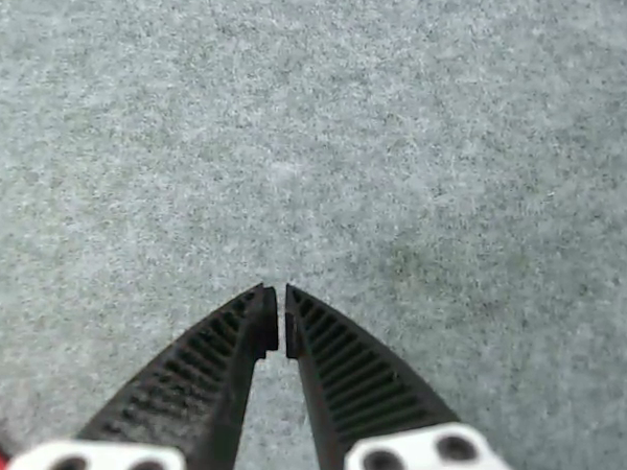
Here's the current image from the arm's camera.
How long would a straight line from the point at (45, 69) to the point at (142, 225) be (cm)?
As the crow flies, the point at (45, 69) to the point at (142, 225) is 8.6 cm.
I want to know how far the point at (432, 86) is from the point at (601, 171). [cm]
The distance of the point at (432, 86) from the point at (601, 171) is about 6.6 cm.
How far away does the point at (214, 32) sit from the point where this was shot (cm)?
The picture puts the point at (214, 32) at a depth of 19.5 cm.
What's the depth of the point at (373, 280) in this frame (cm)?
The range from the camera to the point at (373, 280) is 16.6 cm.
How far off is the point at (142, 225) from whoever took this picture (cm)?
The distance from the camera to the point at (142, 225) is 18.2 cm.
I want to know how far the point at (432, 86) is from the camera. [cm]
The picture puts the point at (432, 86) at a depth of 17.8 cm.
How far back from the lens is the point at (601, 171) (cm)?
In camera coordinates, the point at (601, 171) has a depth of 16.4 cm.
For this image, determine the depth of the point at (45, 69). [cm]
From the lens, the point at (45, 69) is about 20.2 cm away.
